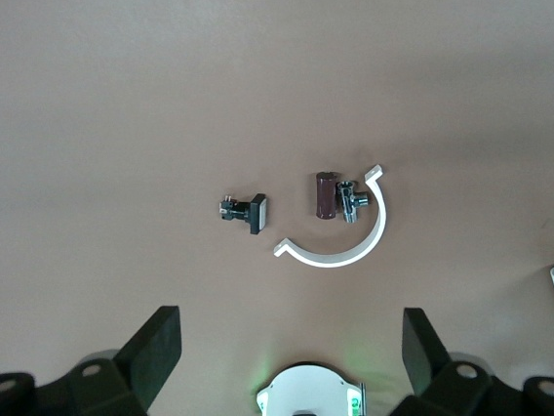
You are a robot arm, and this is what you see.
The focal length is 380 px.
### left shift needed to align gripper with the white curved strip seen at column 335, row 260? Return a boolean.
False

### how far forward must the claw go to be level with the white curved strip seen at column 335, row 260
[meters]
0.396 m.

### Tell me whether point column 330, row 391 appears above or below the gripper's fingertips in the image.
Below.

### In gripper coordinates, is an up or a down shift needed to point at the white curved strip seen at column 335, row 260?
Down.

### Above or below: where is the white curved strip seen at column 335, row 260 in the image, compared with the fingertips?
Above.

